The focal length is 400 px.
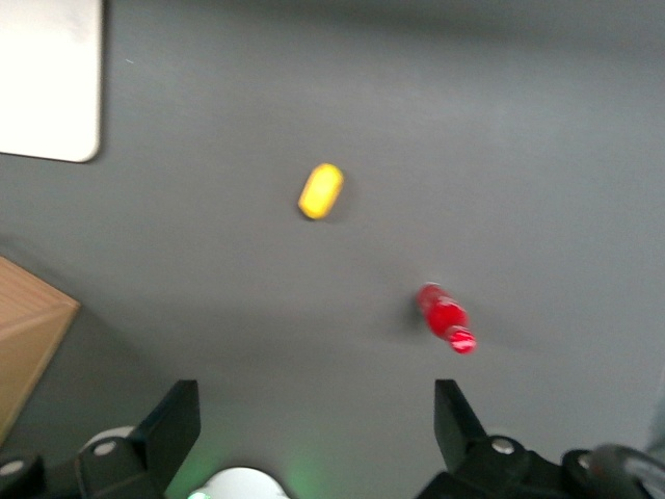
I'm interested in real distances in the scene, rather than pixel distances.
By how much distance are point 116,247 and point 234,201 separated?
0.678ft

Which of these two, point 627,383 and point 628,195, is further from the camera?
point 627,383

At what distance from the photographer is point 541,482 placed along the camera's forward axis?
0.298 ft

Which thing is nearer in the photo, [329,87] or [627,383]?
[329,87]

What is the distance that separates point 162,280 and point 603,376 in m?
0.749

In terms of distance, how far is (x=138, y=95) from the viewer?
60.1cm

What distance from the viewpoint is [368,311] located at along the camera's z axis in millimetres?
652

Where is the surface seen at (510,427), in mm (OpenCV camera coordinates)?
(298, 306, 683)

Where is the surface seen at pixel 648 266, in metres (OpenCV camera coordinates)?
(0.500, 0.027, 0.636)

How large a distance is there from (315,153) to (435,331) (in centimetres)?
31.5

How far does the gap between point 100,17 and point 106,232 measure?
31.9 centimetres

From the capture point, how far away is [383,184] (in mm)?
619

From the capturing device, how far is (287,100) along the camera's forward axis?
0.600 meters

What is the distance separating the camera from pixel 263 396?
0.677 metres

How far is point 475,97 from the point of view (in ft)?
1.961

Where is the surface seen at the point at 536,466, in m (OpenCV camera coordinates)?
(0.048, 0.052, 0.095)

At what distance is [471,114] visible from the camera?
60.2cm

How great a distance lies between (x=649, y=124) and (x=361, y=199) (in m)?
0.452

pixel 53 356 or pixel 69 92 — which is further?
pixel 53 356

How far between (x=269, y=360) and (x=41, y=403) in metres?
0.406

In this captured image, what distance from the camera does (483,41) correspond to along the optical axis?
585mm
